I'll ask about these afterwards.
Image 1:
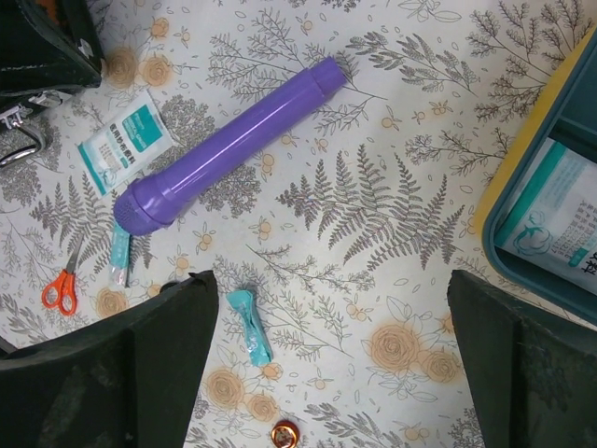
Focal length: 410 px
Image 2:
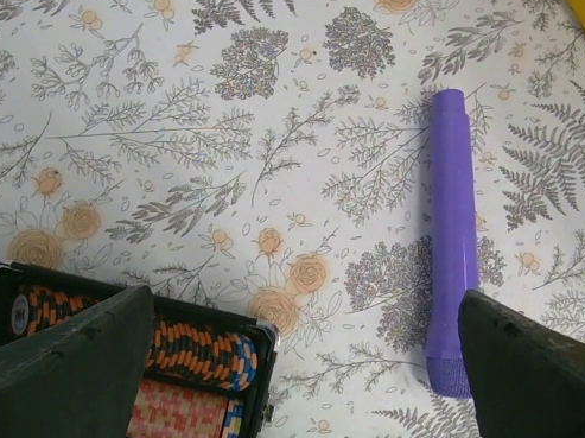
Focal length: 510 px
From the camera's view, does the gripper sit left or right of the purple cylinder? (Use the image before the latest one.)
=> Right.
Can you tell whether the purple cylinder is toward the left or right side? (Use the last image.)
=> Right.
